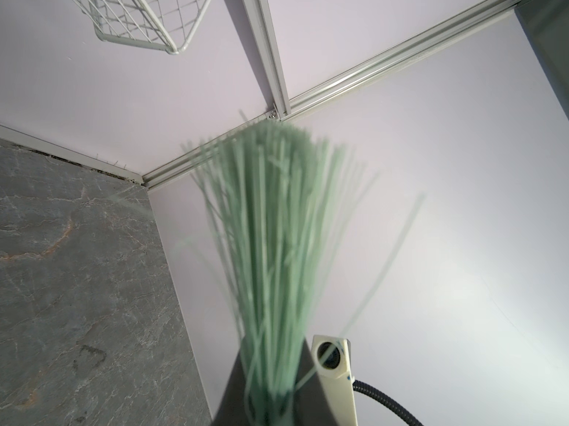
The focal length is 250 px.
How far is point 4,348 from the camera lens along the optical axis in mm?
240

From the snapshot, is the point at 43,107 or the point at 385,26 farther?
the point at 385,26

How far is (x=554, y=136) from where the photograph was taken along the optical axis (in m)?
0.575

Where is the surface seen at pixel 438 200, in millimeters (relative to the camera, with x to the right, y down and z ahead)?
(347, -28, 590)

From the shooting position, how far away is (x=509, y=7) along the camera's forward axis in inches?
22.82

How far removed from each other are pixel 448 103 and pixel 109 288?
78.3cm

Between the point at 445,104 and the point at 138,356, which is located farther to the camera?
the point at 445,104

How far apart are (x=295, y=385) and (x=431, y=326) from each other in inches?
24.59

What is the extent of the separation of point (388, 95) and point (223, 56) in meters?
0.410

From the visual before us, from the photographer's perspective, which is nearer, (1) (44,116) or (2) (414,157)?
(1) (44,116)

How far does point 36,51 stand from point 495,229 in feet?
2.760

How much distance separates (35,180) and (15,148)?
0.046 meters

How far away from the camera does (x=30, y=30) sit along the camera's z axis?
0.833 feet

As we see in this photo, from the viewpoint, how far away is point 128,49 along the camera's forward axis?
32.3 cm

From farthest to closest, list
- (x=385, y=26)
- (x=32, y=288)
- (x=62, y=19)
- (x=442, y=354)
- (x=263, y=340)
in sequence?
(x=442, y=354), (x=385, y=26), (x=32, y=288), (x=62, y=19), (x=263, y=340)

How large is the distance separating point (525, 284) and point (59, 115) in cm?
92.8

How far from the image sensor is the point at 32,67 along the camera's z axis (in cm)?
28.6

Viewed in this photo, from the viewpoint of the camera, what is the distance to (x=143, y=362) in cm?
40.3

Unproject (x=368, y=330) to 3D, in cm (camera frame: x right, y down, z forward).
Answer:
(18.9, 25.0, 58.5)

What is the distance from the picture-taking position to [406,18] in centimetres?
51.4

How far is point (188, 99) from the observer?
454 millimetres

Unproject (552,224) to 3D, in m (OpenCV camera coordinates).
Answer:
(0.563, 0.023, 0.565)

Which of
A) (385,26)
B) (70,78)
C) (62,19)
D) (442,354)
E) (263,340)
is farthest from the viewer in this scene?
(442,354)
